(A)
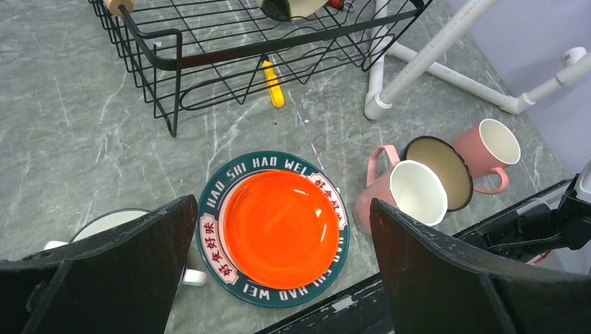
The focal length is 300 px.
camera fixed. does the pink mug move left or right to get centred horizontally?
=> Left
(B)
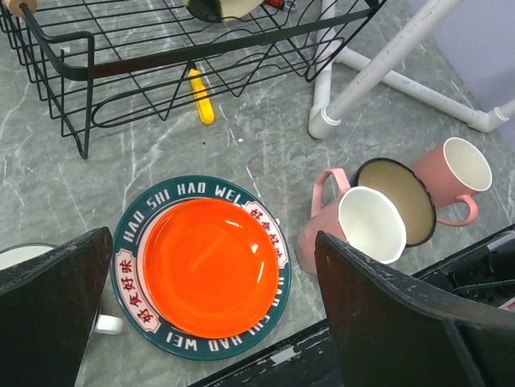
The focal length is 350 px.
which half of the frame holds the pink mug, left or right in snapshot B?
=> Right
